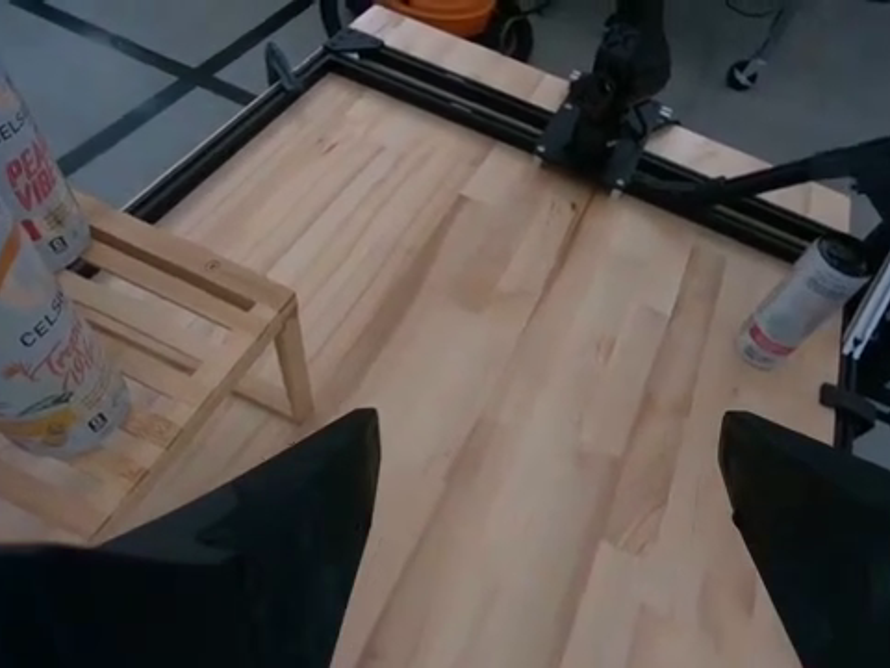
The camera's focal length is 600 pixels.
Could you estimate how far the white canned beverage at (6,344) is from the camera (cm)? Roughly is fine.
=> 23 centimetres.
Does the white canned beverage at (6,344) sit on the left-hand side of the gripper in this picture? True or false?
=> True.
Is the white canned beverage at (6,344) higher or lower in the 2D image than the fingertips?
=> Higher.
